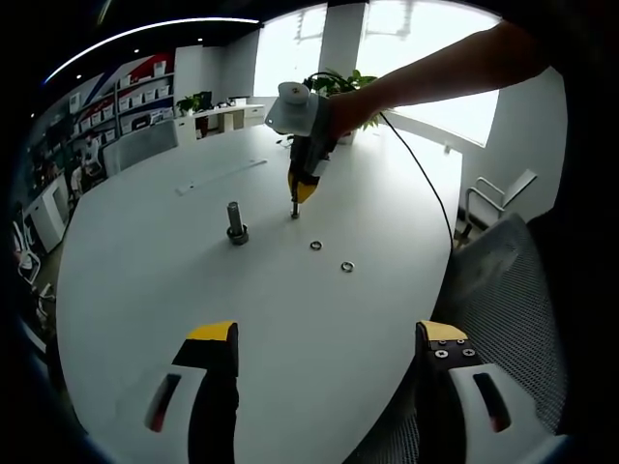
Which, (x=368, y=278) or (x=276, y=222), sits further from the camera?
(x=276, y=222)

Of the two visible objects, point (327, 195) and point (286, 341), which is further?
point (327, 195)

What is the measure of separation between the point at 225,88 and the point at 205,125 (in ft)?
7.746

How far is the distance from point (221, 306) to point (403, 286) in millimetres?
251

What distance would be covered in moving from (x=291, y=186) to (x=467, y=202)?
1.373 m

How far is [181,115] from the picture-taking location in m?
2.088

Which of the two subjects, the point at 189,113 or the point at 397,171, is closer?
the point at 397,171

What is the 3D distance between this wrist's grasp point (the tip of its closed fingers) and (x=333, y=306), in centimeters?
13.3

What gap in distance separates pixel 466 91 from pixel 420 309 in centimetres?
33.7

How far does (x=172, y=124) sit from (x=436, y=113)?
8.794 feet

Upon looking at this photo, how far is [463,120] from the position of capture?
174.4 centimetres

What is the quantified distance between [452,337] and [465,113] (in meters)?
2.786

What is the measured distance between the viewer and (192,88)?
296.5 centimetres

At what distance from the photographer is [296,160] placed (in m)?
0.332

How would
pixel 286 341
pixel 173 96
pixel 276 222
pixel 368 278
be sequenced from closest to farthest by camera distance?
1. pixel 286 341
2. pixel 368 278
3. pixel 276 222
4. pixel 173 96

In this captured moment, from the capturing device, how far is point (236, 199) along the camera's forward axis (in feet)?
1.363

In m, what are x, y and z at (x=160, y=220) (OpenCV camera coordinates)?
(-0.340, -0.033, 0.335)

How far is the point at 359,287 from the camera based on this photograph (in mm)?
272

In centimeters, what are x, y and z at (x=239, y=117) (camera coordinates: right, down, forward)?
(-120.1, -176.0, 248.9)

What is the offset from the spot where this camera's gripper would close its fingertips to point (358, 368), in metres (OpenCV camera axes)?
(0.037, 0.084, 0.069)

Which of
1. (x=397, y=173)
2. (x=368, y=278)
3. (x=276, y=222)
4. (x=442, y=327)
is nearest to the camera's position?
(x=442, y=327)

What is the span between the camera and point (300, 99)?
207 mm

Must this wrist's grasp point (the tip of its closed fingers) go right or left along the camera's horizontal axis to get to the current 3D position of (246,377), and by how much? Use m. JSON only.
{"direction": "left", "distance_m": 0.080}

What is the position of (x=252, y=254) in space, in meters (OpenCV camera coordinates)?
(-0.103, 0.028, 0.299)

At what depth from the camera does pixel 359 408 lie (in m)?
0.149

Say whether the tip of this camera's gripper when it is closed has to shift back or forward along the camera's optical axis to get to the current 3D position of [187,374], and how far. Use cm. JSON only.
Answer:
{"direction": "back", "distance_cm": 6.1}

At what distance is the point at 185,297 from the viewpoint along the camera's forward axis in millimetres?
222
